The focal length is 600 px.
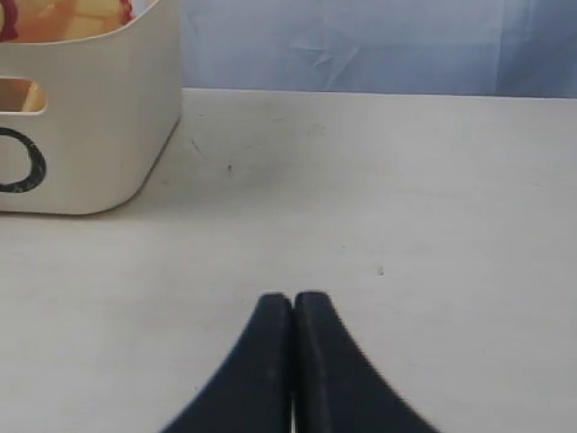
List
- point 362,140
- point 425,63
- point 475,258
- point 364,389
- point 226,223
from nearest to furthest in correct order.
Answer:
point 364,389 → point 475,258 → point 226,223 → point 362,140 → point 425,63

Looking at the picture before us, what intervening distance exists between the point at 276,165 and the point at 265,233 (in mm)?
104

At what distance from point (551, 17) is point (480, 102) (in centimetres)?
15.8

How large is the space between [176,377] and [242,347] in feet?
0.899

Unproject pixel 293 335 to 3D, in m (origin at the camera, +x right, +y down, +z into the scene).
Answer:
(0.001, 0.019, 0.098)

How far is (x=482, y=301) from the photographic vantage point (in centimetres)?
40.5

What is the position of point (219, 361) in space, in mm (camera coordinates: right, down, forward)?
(-40, 84, 363)

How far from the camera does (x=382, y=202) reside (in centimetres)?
50.1

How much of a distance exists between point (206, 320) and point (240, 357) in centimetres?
30.4

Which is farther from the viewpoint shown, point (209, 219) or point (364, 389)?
point (209, 219)

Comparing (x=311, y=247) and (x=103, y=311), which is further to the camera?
(x=311, y=247)

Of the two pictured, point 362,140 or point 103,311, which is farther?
point 362,140

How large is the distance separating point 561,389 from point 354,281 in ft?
0.456

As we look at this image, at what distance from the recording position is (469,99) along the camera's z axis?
67.4 centimetres

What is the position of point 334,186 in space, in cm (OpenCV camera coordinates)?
(3.9, -2.6, 52.0)

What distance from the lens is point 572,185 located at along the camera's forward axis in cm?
52.3

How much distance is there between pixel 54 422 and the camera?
330 mm

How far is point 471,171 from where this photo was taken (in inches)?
21.35

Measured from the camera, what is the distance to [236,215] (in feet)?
1.588

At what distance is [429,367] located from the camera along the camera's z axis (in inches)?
14.18

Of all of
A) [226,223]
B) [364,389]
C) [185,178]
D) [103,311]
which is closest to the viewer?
[364,389]

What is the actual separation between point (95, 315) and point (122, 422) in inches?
3.38

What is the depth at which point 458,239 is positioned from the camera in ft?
1.507
